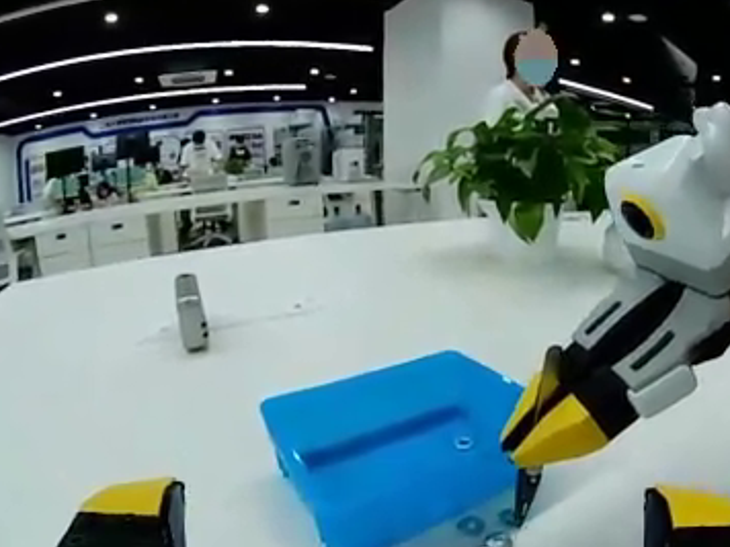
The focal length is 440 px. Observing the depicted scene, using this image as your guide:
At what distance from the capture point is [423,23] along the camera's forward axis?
9.815 feet

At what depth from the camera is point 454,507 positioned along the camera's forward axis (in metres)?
0.23

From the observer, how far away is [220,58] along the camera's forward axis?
15.495 feet

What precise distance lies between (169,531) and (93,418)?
35.1 cm

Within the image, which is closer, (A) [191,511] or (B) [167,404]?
(A) [191,511]

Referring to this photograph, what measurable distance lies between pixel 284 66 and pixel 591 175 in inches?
201.58

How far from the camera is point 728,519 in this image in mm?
58

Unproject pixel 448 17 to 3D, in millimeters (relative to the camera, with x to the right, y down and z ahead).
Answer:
(560, -1909, 2763)

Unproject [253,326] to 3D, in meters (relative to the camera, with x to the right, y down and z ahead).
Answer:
(-0.150, 0.070, 0.561)

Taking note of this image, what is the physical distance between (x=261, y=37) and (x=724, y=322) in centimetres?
508.9

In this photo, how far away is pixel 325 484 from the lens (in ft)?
0.87

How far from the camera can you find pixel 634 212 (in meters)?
0.17

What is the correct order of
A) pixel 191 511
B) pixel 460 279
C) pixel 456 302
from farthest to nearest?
pixel 460 279 > pixel 456 302 > pixel 191 511

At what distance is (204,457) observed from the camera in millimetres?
299

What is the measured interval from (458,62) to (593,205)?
8.553ft

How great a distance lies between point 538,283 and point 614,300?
1.629 feet

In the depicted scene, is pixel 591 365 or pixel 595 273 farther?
pixel 595 273

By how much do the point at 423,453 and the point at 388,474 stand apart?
3.4 centimetres

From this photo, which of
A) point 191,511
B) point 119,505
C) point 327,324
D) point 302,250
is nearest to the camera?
point 119,505

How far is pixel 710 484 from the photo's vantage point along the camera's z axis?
20.5 centimetres

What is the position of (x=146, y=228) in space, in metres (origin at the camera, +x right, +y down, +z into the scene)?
(-1.349, -0.275, 2.408)

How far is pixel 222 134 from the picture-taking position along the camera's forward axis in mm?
5086

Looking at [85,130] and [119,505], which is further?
[85,130]
